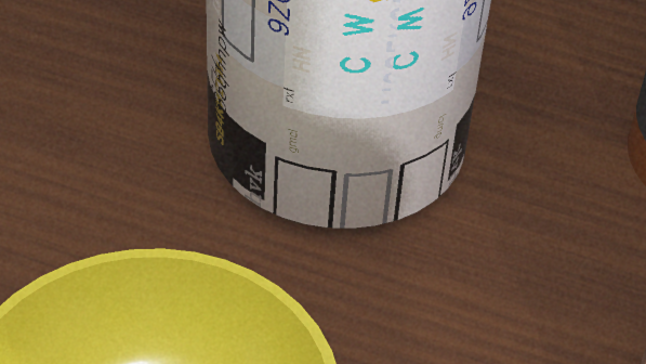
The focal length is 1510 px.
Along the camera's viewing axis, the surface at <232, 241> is 45 cm out.
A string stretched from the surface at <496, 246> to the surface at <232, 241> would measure 8 cm.
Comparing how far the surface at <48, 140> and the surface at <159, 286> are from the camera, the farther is the surface at <48, 140>.
